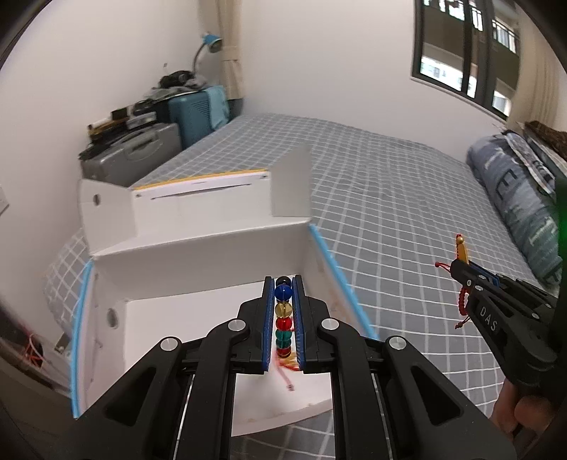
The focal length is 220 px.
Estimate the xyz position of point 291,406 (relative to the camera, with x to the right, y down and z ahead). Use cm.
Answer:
(1.3, 22.5, 21.6)

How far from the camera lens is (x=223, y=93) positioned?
99.9 cm

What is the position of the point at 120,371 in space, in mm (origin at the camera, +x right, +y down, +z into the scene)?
(-236, 203, 201)

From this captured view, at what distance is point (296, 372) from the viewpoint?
0.25 metres

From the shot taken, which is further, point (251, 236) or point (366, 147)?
point (366, 147)

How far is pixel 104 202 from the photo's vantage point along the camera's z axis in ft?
0.94

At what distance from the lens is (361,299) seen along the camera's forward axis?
0.35 metres

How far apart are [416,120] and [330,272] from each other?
45.03 inches

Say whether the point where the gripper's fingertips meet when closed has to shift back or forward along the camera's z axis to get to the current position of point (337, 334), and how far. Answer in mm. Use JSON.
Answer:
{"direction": "back", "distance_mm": 58}

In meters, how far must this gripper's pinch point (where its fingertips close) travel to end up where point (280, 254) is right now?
0.20

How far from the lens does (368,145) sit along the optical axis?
3.086 feet

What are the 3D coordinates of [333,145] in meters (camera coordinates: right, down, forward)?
(0.235, -0.393, 0.915)

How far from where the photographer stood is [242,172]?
0.50m

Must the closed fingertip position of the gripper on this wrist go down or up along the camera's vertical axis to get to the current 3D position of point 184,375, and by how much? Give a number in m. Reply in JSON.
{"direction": "down", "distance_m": 0.018}

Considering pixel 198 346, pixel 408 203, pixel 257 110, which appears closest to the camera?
pixel 198 346

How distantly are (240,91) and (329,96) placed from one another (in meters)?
0.51

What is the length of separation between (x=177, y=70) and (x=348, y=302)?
1365mm

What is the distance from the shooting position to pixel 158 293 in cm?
31.2

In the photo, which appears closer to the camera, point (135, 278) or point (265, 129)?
point (135, 278)

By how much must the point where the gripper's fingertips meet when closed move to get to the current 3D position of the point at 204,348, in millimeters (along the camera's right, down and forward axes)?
(-27, 6, -66)

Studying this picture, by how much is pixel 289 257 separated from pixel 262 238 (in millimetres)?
65

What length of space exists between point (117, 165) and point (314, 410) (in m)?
0.88

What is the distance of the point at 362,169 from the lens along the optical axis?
2.581ft

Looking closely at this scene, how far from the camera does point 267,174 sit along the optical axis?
51.2 cm

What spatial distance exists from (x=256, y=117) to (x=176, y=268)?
3.566 ft

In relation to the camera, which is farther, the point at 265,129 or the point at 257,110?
the point at 257,110

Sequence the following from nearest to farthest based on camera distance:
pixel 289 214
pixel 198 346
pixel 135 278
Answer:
1. pixel 198 346
2. pixel 135 278
3. pixel 289 214
